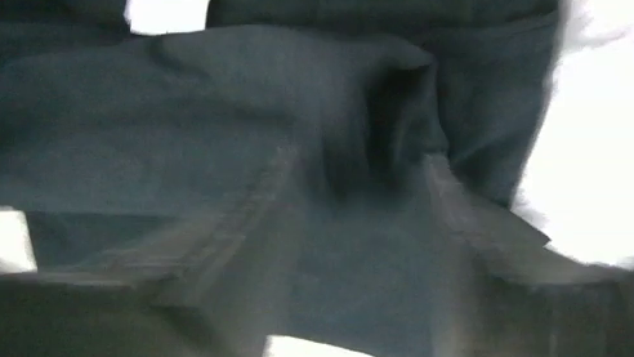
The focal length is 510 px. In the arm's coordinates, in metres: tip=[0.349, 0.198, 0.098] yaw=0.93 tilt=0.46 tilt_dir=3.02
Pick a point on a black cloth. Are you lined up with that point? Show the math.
Black cloth: pixel (365, 43)
Where the gripper would land: (406, 76)
Gap right in the picture: about -0.017 m
Gap up in the picture: about 0.012 m
Picture right, in the arm's axes = (cos(yaw), sin(yaw)) = (cos(0.93), sin(0.93)) = (0.598, 0.802)
Picture up, in the arm's axes = (-sin(yaw), cos(yaw)) = (-0.802, 0.598)
Move = gap right * picture right + gap up * picture up = -0.017 * (0.598, 0.802) + 0.012 * (-0.802, 0.598) = (-0.020, -0.006) m
Goal = tip + move = (0.349, 0.198) + (-0.020, -0.006) = (0.329, 0.192) m
Length of the move = sqrt((-0.020)^2 + (-0.006)^2) = 0.021 m
Lined up (within 0.02 m)? 0.021 >= 0.02, so no
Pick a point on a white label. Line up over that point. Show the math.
White label: pixel (165, 4)
Where the gripper would land: (406, 76)
Gap right in the picture: about -0.112 m
Gap up in the picture: about 0.021 m
Picture right, in the arm's axes = (cos(yaw), sin(yaw)) = (cos(0.93), sin(0.93)) = (0.598, 0.802)
Picture up, in the arm's axes = (-sin(yaw), cos(yaw)) = (-0.802, 0.598)
Move = gap right * picture right + gap up * picture up = -0.112 * (0.598, 0.802) + 0.021 * (-0.802, 0.598) = (-0.084, -0.077) m
Goal = tip + move = (0.349, 0.198) + (-0.084, -0.077) = (0.265, 0.121) m
Length of the move = sqrt((-0.084)^2 + (-0.077)^2) = 0.114 m
Lined up before the move (within 0.02 m)? 0.114 >= 0.02, so no
